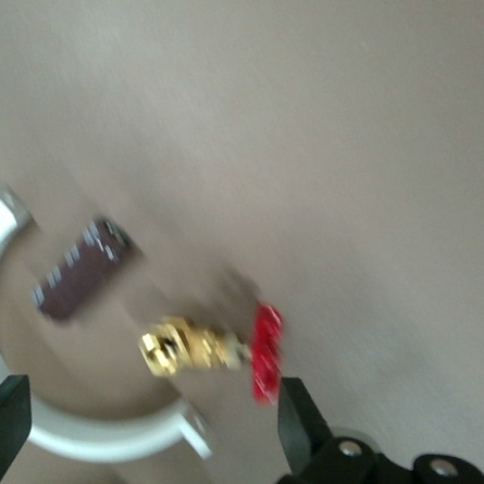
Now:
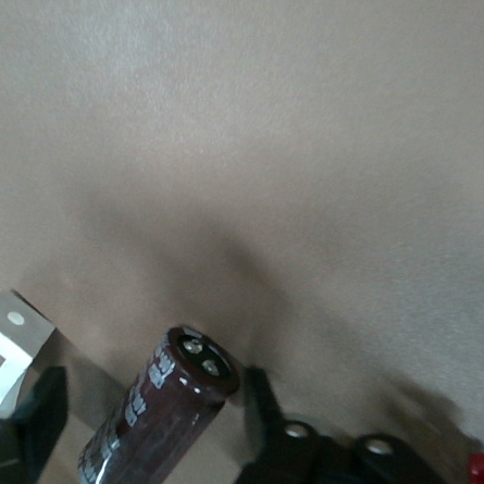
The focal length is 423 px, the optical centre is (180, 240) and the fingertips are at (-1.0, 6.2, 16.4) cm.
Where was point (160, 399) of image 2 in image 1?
[88, 252]
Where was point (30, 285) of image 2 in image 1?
[18, 182]
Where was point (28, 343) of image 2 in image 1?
[14, 212]
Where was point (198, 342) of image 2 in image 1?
[115, 228]
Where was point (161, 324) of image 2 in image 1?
[95, 213]
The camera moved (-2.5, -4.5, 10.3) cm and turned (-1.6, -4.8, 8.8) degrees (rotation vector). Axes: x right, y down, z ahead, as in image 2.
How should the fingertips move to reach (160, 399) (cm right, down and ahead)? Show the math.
Same point in image 1: (88, 252)
Lens distortion: small
Without the rotation = (88, 252) rotated by (1.6, 4.8, -8.8) degrees = (126, 251)
Shift in y = 251 - 399 = -148 px
Pixels from centre = 251 - 240 = 11 px
Depth = (focal length × move down - pixels from centre × move ahead) / shift = (423 × (-4.5) - 11 × 10.3) / (-148) = (-1903.5 - 113.3) / (-148) = -2016.8 / (-148) = 13.6 cm
Right of the camera = (x - centre x) × depth / focal length = (160 - 180) × 13.6 / 423 = -0.6 cm
Down from the camera = (y - centre y) × depth / focal length = (399 - 240) × 13.6 / 423 = 5.1 cm
Offset = (right, down, depth) - fingertips = (-0.6, 5.1, 13.6) - (-1.0, 6.2, 16.4) = (0.4, -1.1, -2.8) cm
If I closed now, would that point be between the fingertips? maybe
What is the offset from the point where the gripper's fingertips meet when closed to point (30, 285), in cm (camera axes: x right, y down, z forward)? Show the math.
Same point in image 1: (18, 182)
Lens distortion: small
Without the rotation = (18, 182) rotated by (1.6, 4.8, -8.8) degrees = (49, 194)
Shift in y = 194 - 285 = -91 px
Pixels from centre = 194 - 240 = -46 px
Depth = (focal length × move down - pixels from centre × move ahead) / shift = (423 × (-4.5) - (-46) × 10.3) / (-91) = (-1903.5 - (-473.8)) / (-91) = -1429.7 / (-91) = 15.7 cm
Right of the camera = (x - centre x) × depth / focal length = (30 - 180) × 15.7 / 423 = -5.6 cm
Down from the camera = (y - centre y) × depth / focal length = (285 - 240) × 15.7 / 423 = 1.7 cm
Offset = (right, down, depth) - fingertips = (-5.6, 1.7, 15.7) - (-1.0, 6.2, 16.4) = (-4.6, -4.5, -0.7) cm
If I closed now, would that point be between the fingertips? no
